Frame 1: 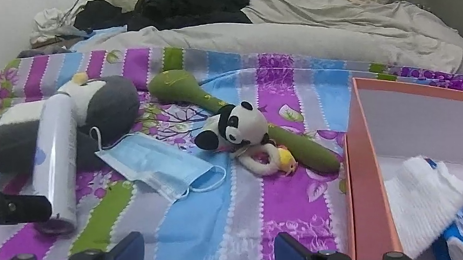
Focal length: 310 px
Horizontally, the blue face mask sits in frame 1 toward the left.
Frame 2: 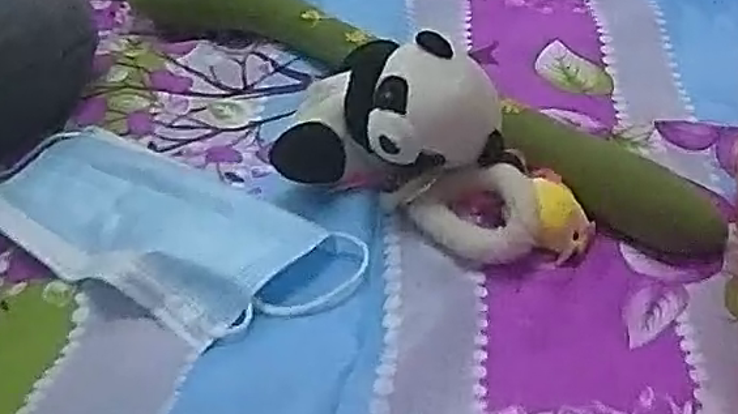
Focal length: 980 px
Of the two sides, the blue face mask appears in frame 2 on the left.
